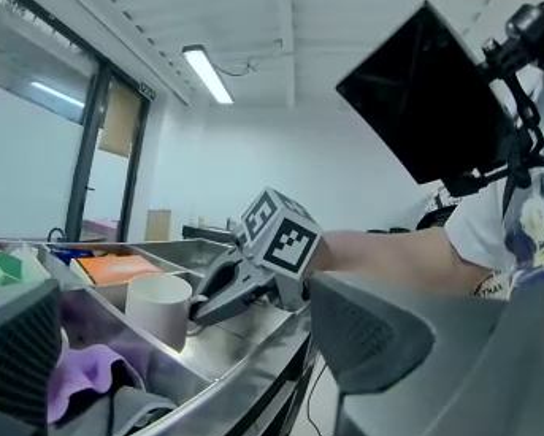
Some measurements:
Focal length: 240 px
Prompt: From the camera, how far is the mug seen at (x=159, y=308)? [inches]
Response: ~10 inches.

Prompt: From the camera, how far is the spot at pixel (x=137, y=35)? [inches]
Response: ~68 inches.

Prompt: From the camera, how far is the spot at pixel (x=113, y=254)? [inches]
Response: ~20 inches.

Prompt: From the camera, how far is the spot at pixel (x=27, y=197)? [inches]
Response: ~53 inches.

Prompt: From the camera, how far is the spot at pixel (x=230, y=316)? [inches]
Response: ~12 inches.

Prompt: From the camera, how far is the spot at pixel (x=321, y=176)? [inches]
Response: ~133 inches.

